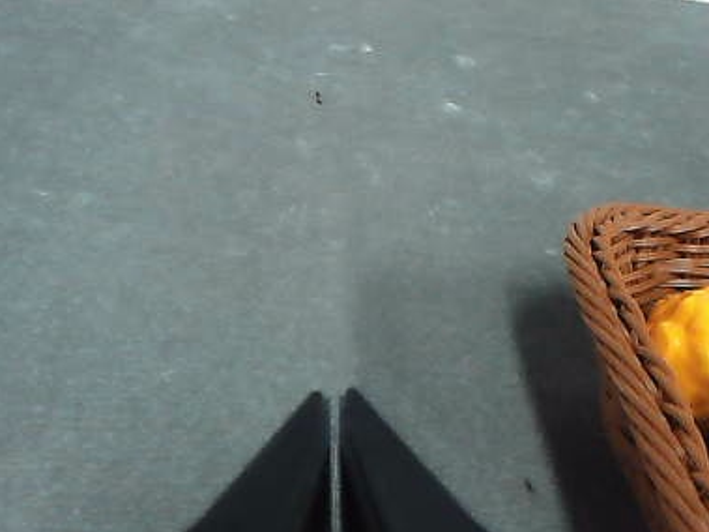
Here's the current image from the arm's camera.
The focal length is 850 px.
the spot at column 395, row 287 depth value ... 0.35 m
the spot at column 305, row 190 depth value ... 0.40 m
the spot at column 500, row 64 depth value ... 0.56 m
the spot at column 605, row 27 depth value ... 0.65 m
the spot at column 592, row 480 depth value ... 0.29 m
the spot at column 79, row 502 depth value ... 0.25 m
